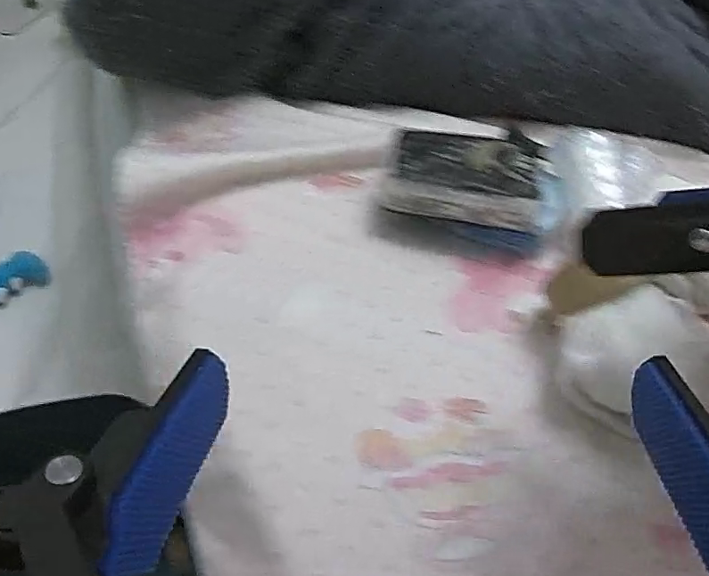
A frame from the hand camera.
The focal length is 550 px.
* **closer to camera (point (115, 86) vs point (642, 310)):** point (642, 310)
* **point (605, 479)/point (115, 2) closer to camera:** point (605, 479)
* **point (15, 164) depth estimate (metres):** 0.926
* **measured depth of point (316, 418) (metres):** 0.200
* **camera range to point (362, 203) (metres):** 0.267
